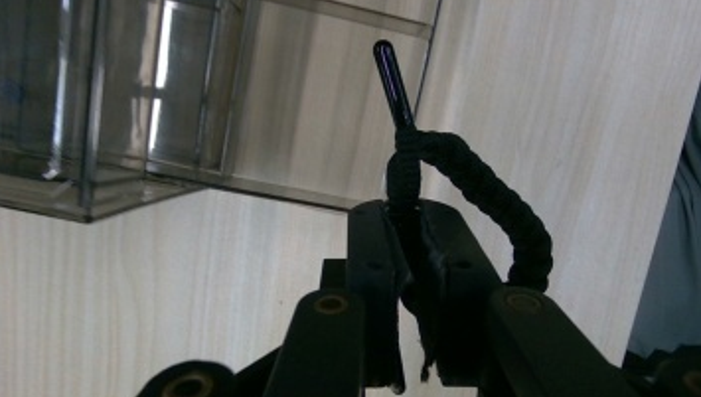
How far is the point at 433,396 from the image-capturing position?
229mm

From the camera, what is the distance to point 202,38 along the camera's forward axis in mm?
206

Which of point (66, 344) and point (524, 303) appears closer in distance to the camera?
point (524, 303)

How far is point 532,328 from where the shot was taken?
0.064 metres

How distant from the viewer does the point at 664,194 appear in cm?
20.8

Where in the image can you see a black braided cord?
(480, 192)

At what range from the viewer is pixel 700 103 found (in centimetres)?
25.2

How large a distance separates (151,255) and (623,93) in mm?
249

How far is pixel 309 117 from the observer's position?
0.210 metres

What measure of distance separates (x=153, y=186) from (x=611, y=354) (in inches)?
9.97

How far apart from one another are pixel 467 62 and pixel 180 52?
13.7cm

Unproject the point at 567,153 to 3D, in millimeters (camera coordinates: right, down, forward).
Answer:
(107, -22, 207)

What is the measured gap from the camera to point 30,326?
0.233 m

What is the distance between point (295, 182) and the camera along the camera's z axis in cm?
21.5

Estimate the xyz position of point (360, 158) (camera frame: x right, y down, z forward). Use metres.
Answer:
(0.005, -0.019, 0.212)

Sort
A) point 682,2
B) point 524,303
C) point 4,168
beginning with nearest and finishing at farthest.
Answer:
point 524,303, point 682,2, point 4,168

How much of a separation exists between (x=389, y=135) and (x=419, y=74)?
0.032 m

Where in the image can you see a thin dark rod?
(391, 78)

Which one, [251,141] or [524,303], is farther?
[251,141]
